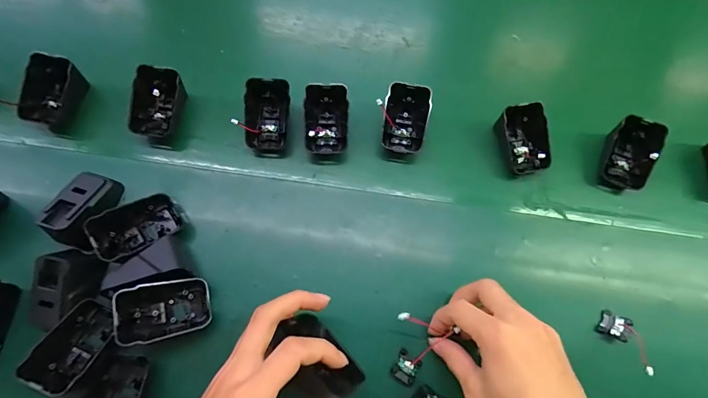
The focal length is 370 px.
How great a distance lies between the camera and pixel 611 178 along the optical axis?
0.38m

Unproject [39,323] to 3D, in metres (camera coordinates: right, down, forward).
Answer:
(-0.254, 0.101, 0.301)

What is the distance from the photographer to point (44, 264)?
0.30 meters

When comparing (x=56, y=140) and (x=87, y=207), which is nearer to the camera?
(x=87, y=207)

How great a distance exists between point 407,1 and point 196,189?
1.26 m

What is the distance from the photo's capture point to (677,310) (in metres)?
0.34

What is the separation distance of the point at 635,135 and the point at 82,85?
22.68 inches

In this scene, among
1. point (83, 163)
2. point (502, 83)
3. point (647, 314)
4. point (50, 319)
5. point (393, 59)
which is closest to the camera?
point (50, 319)

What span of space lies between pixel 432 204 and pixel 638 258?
20.1 centimetres

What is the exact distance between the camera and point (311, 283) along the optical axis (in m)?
0.34

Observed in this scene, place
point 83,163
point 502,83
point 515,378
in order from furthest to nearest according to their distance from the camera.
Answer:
1. point 502,83
2. point 83,163
3. point 515,378

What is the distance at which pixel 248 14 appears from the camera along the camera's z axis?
1.10 meters

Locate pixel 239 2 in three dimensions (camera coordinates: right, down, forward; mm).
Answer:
(-326, -558, 1059)

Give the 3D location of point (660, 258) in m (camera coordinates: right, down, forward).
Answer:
(0.297, 0.057, 0.362)

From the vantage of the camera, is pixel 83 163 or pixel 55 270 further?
pixel 83 163

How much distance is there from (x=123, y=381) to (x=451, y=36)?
1.46 metres

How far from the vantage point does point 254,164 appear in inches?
15.26

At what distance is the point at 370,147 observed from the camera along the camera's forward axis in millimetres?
404

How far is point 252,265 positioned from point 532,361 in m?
0.24

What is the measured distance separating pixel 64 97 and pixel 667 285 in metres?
0.61

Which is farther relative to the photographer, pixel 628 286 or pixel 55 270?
pixel 628 286

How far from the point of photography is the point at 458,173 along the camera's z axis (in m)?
0.39

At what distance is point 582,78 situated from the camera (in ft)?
4.07
